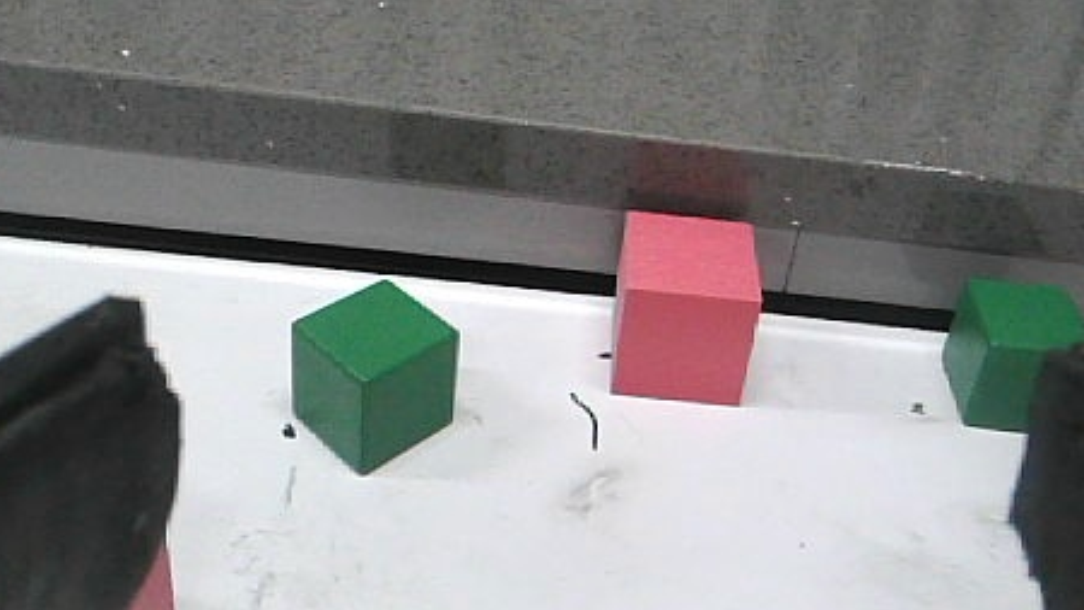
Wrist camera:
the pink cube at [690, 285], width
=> 0.060 metres
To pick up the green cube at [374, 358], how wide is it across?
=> 0.072 metres
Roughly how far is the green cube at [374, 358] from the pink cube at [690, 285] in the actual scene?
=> 0.135 metres
